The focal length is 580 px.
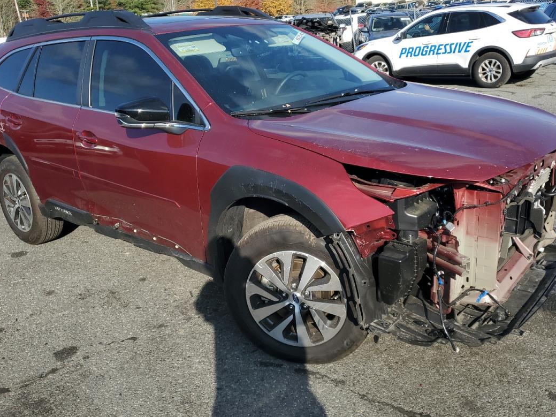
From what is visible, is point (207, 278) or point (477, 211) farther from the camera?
point (207, 278)

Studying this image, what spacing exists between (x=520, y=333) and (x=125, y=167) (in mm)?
2519

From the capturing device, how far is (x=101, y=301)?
4.19 meters

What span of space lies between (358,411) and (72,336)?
1941mm

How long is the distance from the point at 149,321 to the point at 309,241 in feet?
4.88

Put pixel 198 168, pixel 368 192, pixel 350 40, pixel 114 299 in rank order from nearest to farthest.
pixel 368 192
pixel 198 168
pixel 114 299
pixel 350 40

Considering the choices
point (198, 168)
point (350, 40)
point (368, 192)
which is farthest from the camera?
point (350, 40)

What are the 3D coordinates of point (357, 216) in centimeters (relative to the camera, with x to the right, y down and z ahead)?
(37, 4, 271)

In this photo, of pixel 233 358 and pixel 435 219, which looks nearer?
pixel 435 219

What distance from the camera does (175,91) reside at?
3468 millimetres

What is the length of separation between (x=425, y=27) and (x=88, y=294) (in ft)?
36.1

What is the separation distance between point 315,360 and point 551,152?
1.63 metres

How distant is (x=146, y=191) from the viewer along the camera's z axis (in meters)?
3.69

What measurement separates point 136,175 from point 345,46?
1743 centimetres

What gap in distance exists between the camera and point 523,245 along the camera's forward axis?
10.8ft

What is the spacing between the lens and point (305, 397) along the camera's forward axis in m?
2.99

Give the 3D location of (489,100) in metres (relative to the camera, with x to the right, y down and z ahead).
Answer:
(1.37, -0.69, 3.74)

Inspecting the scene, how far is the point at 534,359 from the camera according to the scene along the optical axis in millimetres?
3182

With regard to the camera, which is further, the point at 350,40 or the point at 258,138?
the point at 350,40

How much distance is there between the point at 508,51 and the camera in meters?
11.8

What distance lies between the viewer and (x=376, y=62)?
45.9 ft

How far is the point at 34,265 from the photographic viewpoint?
192 inches

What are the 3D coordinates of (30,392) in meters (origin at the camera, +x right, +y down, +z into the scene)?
(-1.37, 1.02, 3.20)
